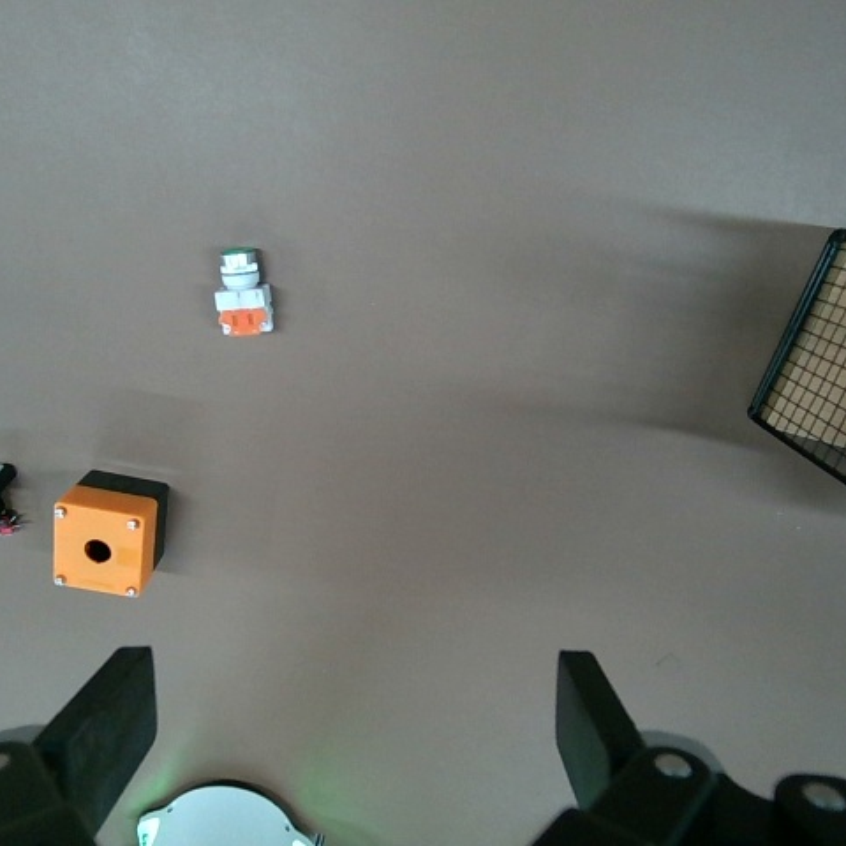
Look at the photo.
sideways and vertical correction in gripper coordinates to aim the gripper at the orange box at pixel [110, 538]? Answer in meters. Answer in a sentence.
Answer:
In the tool frame, pointing the fingers straight at the orange box at pixel [110, 538] calls for a shift of 0.220 meters left and 0.057 meters down.
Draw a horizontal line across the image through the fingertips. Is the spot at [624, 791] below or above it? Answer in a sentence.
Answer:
The spot at [624, 791] appears below the fingertips in the image.
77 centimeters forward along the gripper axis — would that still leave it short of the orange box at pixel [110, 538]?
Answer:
no
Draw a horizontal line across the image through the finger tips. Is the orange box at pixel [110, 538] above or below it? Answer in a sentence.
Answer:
In the image, the orange box at pixel [110, 538] is above the finger tips.
